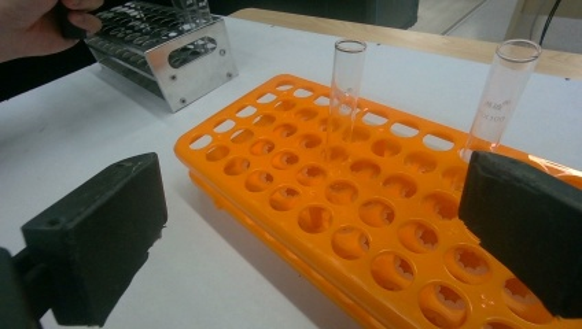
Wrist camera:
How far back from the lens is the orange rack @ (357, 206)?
6 inches

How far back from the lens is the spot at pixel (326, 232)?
6 inches

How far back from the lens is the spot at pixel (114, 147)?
12 inches

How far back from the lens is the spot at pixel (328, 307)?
7 inches

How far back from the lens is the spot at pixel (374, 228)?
6 inches

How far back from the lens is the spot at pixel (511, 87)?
5 inches

